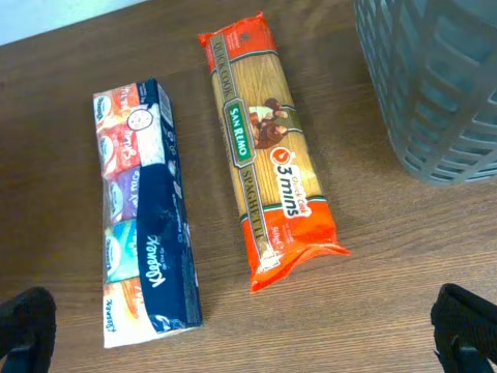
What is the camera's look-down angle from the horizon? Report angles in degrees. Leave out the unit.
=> 66
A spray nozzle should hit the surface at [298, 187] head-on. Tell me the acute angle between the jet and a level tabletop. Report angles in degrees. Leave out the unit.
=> 73
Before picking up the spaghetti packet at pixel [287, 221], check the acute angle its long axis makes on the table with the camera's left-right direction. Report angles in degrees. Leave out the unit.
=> 78
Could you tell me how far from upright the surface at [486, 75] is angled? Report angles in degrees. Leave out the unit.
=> 8
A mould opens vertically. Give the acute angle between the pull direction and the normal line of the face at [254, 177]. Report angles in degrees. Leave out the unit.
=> 8
